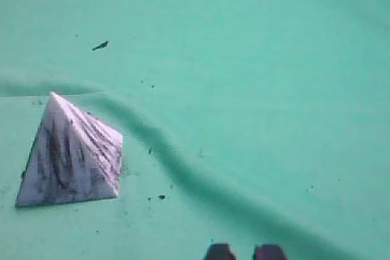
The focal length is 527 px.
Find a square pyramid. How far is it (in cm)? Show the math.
Location: (71, 155)
Edge pixels: (31, 148), (120, 178)
Apparent size = sqrt((120 - 31)^2 + (178 - 148)^2) = 94 px
Physical size: about 5.5 cm
Depth = focal length * physical size / apparent size = 527 * 5.5 / 94 = 30.8 cm
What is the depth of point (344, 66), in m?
0.443
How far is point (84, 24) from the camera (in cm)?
50.2
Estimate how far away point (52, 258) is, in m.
0.287
